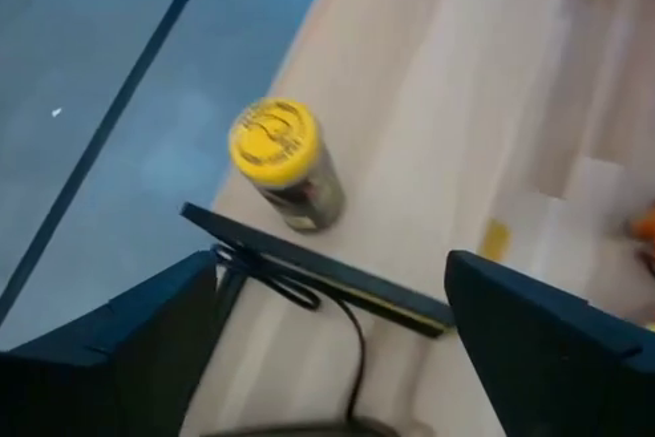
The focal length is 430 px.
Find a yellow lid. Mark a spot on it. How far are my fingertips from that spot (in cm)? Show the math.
Where the fingertips would meet: at (328, 278), depth ≈ 11.0 cm
Yellow lid: at (284, 162), depth ≈ 21.9 cm
Ahead = object depth - fingertip depth = 21.9 - 11.0 = 10.9 cm
Right of the fingertips ≈ -1.2 cm
Down from the fingertips ≈ -4.0 cm
Total distance = √(ahead² + right² + down²) = √(10.9² + (-1.2)² + (-4.0)²) = 11.7 cm
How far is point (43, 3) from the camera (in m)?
1.96
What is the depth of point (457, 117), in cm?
31.9
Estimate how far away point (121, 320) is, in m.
0.07
